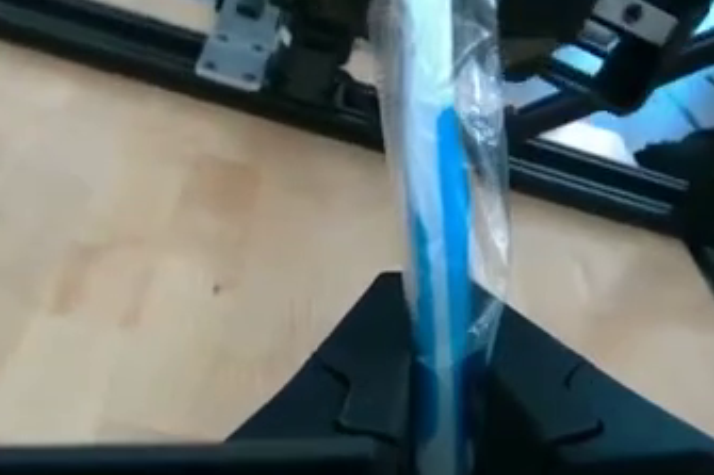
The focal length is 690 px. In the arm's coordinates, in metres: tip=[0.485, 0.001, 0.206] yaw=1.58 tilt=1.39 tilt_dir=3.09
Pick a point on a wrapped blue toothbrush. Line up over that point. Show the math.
Wrapped blue toothbrush: pixel (440, 152)
Spot straight below the gripper: (421, 297)
Offset right in the image ≈ -0.010 m (as if seen from straight overhead; perspective puts the point's pixel right of the landing spot)
Offset up in the image ≈ -0.009 m (as if seen from straight overhead; perspective puts the point's pixel above the landing spot)
Image right, in the arm's axes = (cos(yaw), sin(yaw)) = (cos(1.58), sin(1.58)) = (-0.009, 1.000)
Image up, in the arm's axes = (-sin(yaw), cos(yaw)) = (-1.000, -0.009)
Move = offset right · image right + offset up · image up = -0.010 · (-0.009, 1.000) + (-0.009) · (-1.000, -0.009) = (0.009, -0.010) m
Goal = tip + move = (0.485, 0.001) + (0.009, -0.010) = (0.494, -0.009) m
Distance to move = √(0.009² + (-0.010)²) = 0.013 m
Lined up to begin with (within 0.02 m)? 0.013 < 0.02, so yes
